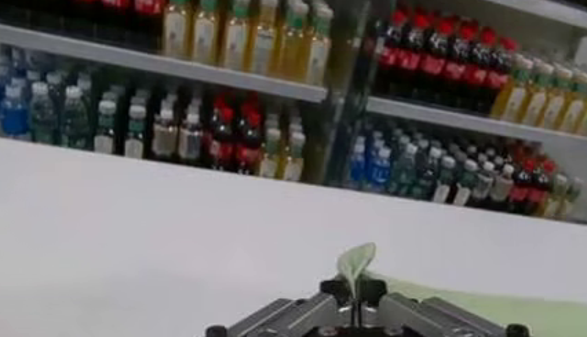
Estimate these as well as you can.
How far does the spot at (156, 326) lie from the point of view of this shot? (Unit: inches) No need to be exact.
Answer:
About 12 in.
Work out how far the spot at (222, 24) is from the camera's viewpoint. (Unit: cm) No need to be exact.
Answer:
It's roughly 117 cm from the lens.
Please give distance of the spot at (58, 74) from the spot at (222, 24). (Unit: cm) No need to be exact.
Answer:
Approximately 44 cm.
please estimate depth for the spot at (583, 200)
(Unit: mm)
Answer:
Its depth is about 1578 mm.
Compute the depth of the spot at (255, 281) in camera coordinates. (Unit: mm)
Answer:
The depth is 372 mm.
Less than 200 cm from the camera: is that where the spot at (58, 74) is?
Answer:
Yep
